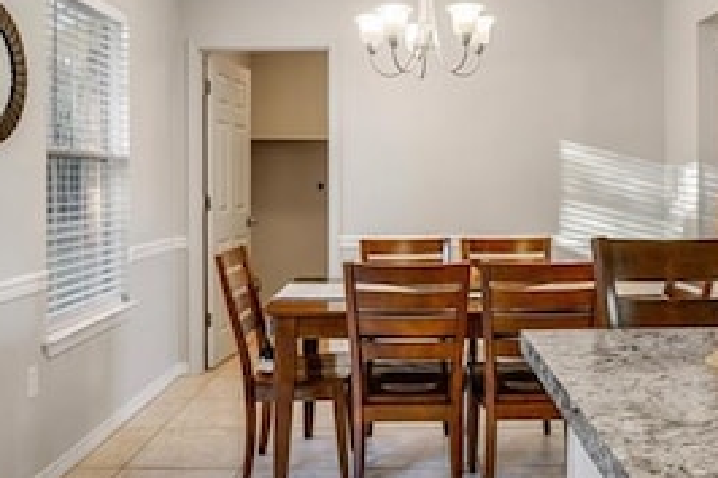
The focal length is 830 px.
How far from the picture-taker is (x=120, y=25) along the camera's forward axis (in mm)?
4183

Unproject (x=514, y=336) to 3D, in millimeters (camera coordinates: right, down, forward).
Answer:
(562, 342, 2967)

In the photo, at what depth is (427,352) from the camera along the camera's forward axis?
2955mm

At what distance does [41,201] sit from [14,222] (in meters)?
0.23

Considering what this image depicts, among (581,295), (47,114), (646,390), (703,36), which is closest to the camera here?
(646,390)

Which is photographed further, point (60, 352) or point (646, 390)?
point (60, 352)

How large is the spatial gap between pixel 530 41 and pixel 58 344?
3.10 metres

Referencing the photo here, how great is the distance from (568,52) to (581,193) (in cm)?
86

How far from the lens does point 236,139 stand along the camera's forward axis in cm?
573

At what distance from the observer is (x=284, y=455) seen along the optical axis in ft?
9.92

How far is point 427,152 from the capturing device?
4.99 m

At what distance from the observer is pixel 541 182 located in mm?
4961

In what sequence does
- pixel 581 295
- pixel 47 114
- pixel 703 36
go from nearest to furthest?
pixel 581 295
pixel 47 114
pixel 703 36

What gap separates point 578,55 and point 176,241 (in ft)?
8.71

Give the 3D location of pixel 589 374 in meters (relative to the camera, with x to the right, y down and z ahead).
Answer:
(0.32, 0.19, 1.15)

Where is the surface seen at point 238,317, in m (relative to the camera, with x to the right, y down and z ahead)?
(-0.44, 0.28, 3.17)

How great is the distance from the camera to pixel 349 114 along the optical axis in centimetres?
500

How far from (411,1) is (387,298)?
2.64m

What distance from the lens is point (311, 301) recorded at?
10.4 ft

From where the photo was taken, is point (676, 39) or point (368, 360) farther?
point (676, 39)

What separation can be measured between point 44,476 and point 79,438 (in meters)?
0.34

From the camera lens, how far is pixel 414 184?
16.5 feet

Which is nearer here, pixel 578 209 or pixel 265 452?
pixel 265 452
